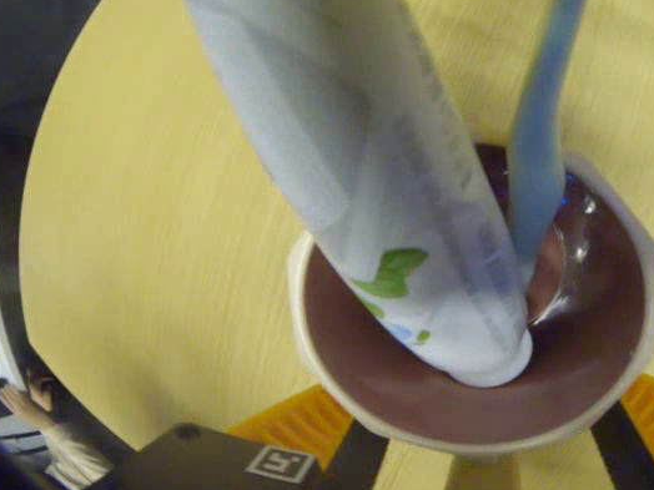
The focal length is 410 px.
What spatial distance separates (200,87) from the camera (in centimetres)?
22.4

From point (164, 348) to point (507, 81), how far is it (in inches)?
10.80

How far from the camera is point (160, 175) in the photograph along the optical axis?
0.238 meters

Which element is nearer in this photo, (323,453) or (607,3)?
(323,453)

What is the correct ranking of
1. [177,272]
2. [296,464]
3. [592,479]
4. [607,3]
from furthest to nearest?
[177,272], [592,479], [607,3], [296,464]

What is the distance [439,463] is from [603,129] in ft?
0.709

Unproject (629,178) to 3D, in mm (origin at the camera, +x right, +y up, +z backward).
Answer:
(130, 31, -136)

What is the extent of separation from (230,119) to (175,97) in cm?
5.6

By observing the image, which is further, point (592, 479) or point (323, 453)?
point (592, 479)

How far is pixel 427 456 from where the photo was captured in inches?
7.52

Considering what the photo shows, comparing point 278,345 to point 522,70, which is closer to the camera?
point 522,70

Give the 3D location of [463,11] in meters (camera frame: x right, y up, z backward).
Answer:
(0.059, 0.133, -0.161)

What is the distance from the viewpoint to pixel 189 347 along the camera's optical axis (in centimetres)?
24.0

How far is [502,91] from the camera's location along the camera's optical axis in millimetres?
156

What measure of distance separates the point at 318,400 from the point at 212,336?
0.426 feet

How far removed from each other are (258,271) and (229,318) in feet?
0.131

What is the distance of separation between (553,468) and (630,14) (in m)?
0.281

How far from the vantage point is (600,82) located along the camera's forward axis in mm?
137

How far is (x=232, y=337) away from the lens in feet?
0.731

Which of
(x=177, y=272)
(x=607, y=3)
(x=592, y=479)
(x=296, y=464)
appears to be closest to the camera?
(x=296, y=464)

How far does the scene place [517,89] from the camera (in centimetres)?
15.4

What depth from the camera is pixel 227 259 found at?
218mm

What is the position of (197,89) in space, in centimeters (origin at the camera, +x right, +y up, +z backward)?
(-8.8, 10.1, -22.4)
